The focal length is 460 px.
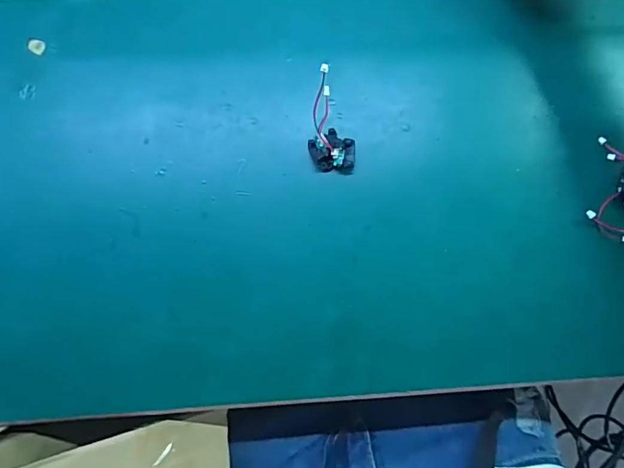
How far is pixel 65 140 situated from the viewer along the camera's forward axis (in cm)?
34.9

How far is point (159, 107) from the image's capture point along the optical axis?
0.34m

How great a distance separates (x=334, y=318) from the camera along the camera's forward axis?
1.060ft

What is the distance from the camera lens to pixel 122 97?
13.51 inches

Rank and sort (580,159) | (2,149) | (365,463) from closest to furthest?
(580,159) → (2,149) → (365,463)

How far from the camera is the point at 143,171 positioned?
13.25 inches

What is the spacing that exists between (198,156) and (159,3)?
13.1cm

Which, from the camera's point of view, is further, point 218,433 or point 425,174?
point 218,433

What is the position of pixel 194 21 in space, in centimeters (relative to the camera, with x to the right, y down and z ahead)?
(-8.9, -16.2, 34.4)

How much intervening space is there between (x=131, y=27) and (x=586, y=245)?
0.37m

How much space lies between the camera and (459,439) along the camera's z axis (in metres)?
0.41

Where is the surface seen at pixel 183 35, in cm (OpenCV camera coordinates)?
(-9.6, -15.1, 34.4)

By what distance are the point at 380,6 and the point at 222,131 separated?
15.5 cm

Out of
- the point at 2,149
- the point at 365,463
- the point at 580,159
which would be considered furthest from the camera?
the point at 365,463

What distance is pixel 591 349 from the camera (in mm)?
309

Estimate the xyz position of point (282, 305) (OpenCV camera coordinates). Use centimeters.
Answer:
(-1.9, 4.6, 32.3)

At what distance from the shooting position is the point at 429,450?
0.41 metres

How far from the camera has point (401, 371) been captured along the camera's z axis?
316 mm

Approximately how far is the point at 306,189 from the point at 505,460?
28.7 cm

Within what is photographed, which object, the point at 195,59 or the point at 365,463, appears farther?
the point at 365,463

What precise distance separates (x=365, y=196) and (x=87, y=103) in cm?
21.4

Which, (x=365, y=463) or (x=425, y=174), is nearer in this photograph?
(x=425, y=174)

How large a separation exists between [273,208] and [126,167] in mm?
110
